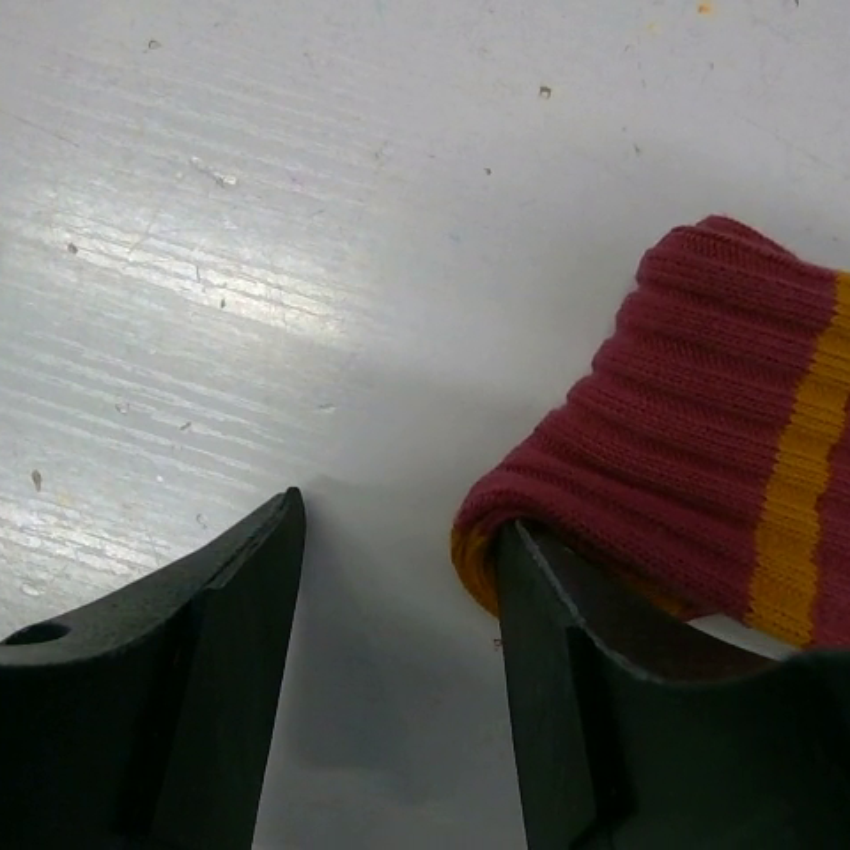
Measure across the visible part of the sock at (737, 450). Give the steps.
Actual size ≈ 7.5 cm
Opposite edges: (720, 612), (761, 237)
Size in pixels = √((761 - 720)² + (612 - 237)²) = 377 px
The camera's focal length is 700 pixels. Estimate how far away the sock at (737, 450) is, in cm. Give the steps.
Distance = focal length · actual size / size in pixels = 700 · 7.5 / 377 = 13.9 cm
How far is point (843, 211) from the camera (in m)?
0.163
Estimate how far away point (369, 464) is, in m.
0.155
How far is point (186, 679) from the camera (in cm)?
7.9
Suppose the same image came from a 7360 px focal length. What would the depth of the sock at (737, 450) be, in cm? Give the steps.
Distance = focal length · actual size / size in pixels = 7360 · 7.5 / 377 = 146.4 cm
